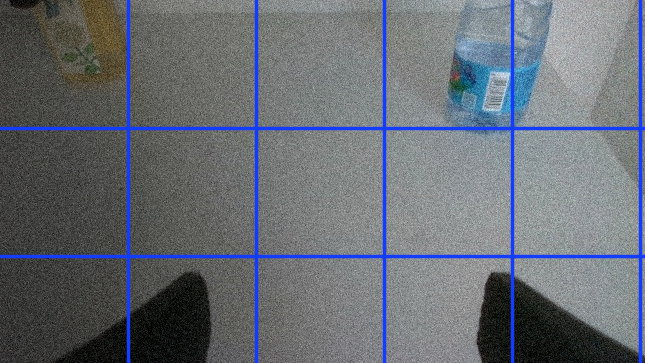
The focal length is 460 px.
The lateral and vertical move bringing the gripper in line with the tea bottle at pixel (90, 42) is 22 cm to the left and 4 cm up.
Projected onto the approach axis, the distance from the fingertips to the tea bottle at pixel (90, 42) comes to 33 cm.
